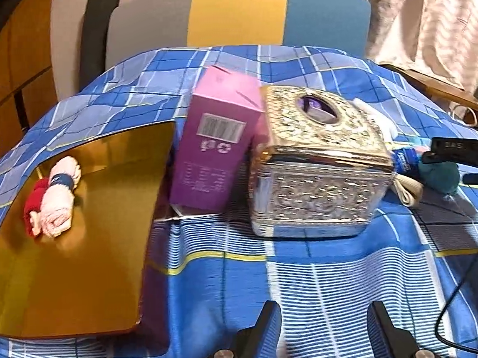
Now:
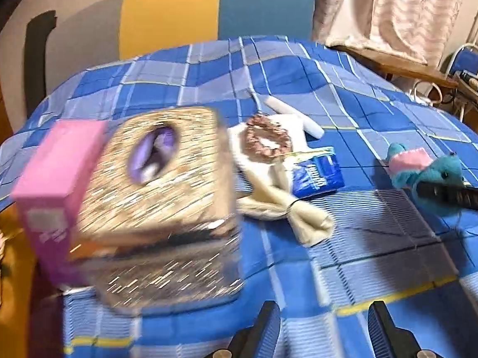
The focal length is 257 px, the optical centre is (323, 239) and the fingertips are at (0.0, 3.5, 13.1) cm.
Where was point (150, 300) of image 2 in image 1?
[300, 219]
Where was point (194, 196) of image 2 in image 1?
[366, 140]
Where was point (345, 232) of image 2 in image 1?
[424, 204]
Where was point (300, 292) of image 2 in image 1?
[408, 235]
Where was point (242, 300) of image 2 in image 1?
[366, 235]
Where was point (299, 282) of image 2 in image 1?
[406, 228]
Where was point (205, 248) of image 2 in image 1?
[375, 175]
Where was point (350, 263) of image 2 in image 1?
[431, 225]
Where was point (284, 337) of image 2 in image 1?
[401, 263]
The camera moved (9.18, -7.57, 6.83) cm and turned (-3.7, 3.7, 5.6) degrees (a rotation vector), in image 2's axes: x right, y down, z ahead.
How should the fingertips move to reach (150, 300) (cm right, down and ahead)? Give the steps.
In image 1: (300, 219)
Lens distortion: too large to triangulate
Depth by eye ≈ 15.3 cm
Right of the camera ≈ -12.6 cm
Down from the camera ≈ 4.5 cm
From the fingertips = (right, down, depth) − fingertips = (-12.6, 4.5, 15.3) − (0.0, 3.5, 13.1) = (-12.6, 1.0, 2.2) cm
If I closed now, would that point be between the fingertips? no
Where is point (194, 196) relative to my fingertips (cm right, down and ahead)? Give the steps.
In image 1: (366, 140)
Lens distortion: too large to triangulate
Depth by eye ≈ 13.6 cm
Right of the camera ≈ -7.6 cm
Down from the camera ≈ -2.6 cm
From the fingertips = (right, down, depth) − fingertips = (-7.6, -2.6, 13.6) − (0.0, 3.5, 13.1) = (-7.6, -6.1, 0.5) cm
If I closed now, would that point be between the fingertips? no
